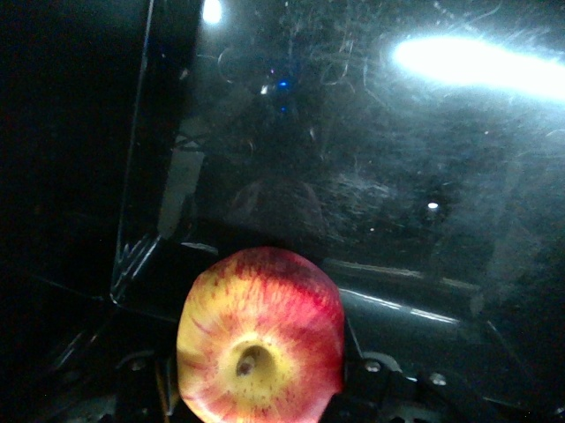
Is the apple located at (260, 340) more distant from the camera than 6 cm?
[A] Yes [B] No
A
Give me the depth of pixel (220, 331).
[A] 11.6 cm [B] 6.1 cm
A
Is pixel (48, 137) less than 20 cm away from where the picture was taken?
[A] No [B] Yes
B
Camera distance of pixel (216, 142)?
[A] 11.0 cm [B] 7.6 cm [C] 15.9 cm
C
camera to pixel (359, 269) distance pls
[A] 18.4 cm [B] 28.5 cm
A
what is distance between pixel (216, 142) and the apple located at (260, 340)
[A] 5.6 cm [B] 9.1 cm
B
